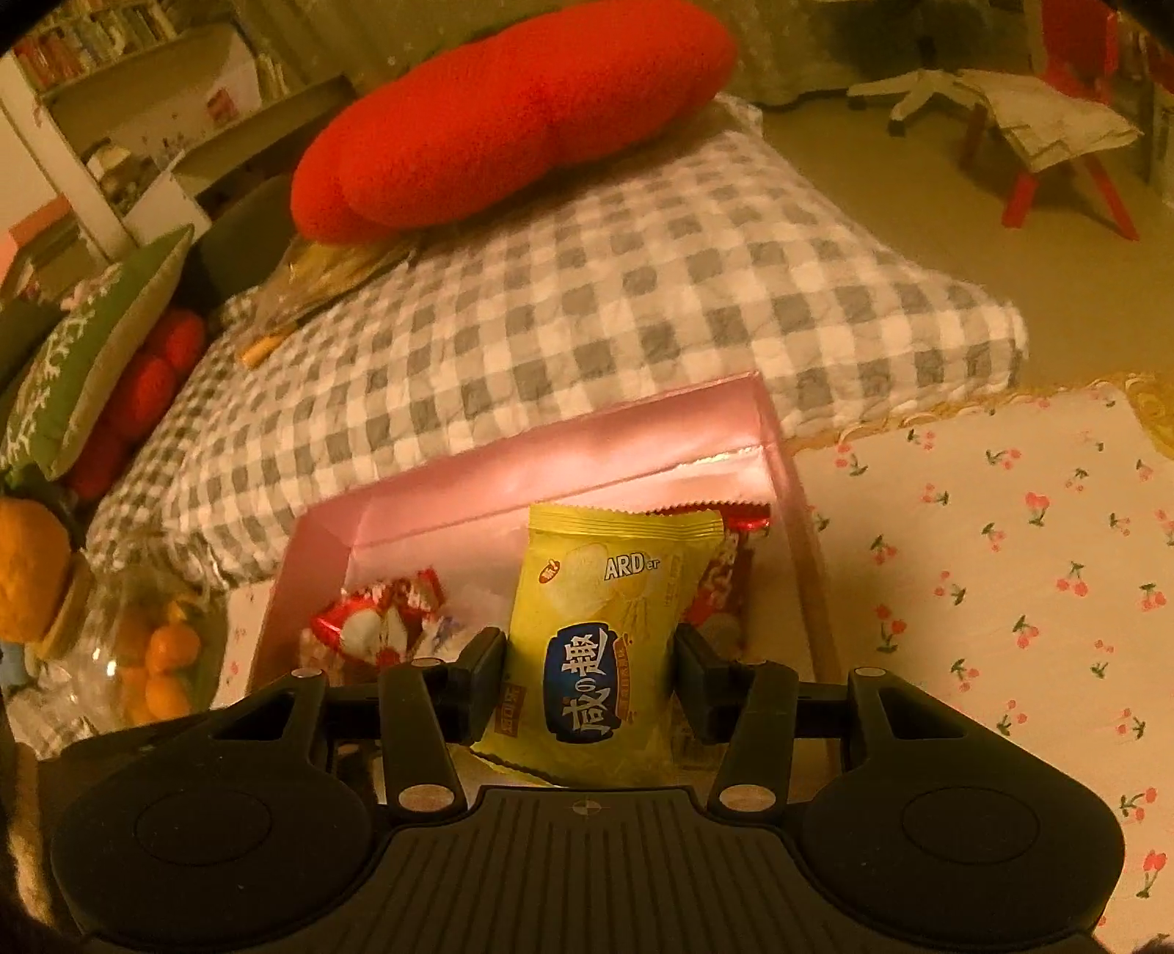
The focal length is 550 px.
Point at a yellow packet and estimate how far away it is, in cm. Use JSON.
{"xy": [605, 588], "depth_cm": 13.3}
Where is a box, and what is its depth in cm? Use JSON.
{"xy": [706, 442], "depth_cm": 24.1}
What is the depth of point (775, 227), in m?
0.236
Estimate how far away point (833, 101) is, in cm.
130.3
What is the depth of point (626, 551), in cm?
13.7
